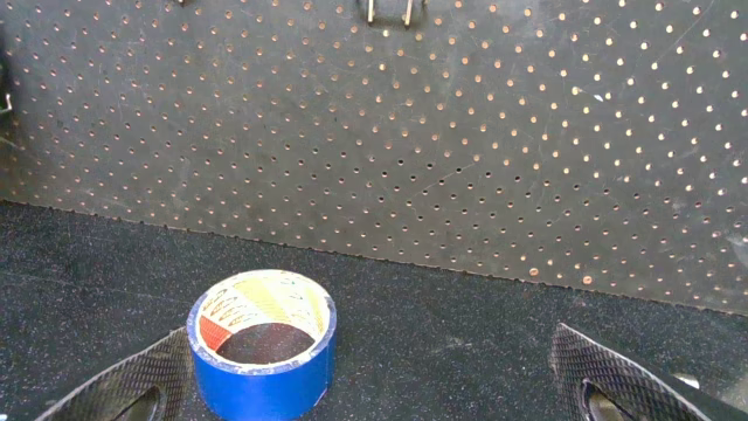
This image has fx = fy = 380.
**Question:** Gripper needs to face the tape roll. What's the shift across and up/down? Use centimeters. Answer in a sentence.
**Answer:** The sideways and vertical offset from the gripper's axis to the tape roll is 6 centimetres to the left and 12 centimetres down.

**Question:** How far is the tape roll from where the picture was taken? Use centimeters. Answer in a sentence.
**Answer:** Looking through the camera, the tape roll is about 22 centimetres away.

